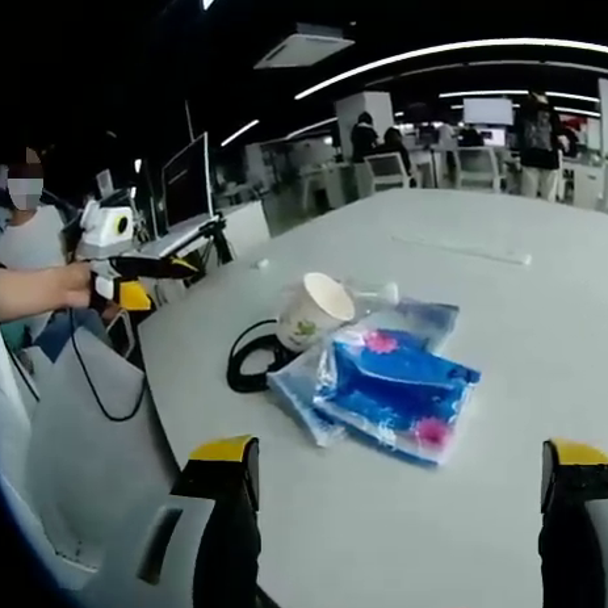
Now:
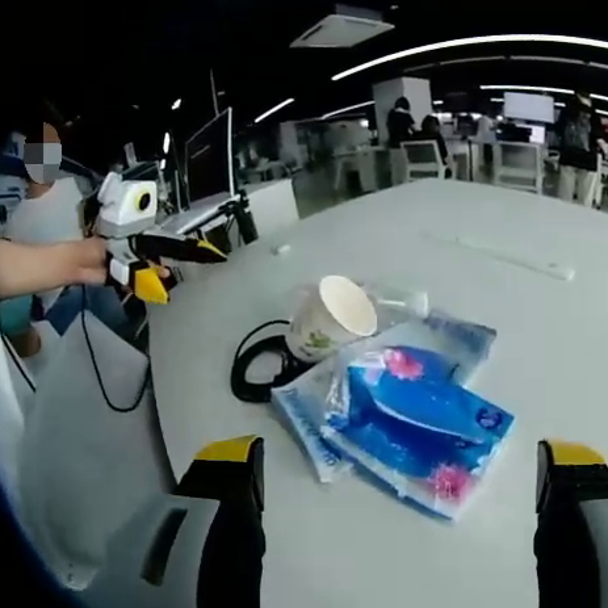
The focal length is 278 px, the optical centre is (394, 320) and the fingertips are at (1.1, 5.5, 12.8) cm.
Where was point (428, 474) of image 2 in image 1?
[411, 427]
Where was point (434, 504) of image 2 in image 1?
[418, 452]
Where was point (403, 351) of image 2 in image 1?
[379, 332]
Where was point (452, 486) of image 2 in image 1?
[433, 435]
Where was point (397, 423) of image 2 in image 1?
[380, 384]
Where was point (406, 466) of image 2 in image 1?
[391, 422]
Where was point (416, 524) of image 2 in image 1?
[405, 472]
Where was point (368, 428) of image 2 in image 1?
[354, 395]
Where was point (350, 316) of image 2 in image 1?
[332, 303]
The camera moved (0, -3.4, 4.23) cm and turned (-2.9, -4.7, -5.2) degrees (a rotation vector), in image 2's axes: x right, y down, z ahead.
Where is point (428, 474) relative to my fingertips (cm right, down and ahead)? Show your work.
Match in image 1: (411, 427)
Lens distortion: too large to triangulate
Depth by eye ~ 18.2 cm
Right of the camera ~ 2.5 cm
Down from the camera ~ 11.4 cm
Offset = (right, down, depth) - fingertips = (2.5, 11.4, 18.2) - (1.1, 5.5, 12.8) = (1.4, 5.9, 5.4) cm
Would the fingertips close on that exact spot? no
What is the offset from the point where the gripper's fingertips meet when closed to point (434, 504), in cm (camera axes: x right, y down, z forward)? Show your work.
Match in image 1: (418, 452)
Lens distortion: too large to triangulate
Depth by eye ~ 16.6 cm
Right of the camera ~ 2.8 cm
Down from the camera ~ 13.2 cm
Offset = (right, down, depth) - fingertips = (2.8, 13.2, 16.6) - (1.1, 5.5, 12.8) = (1.7, 7.7, 3.8) cm
Would the fingertips close on that exact spot? no
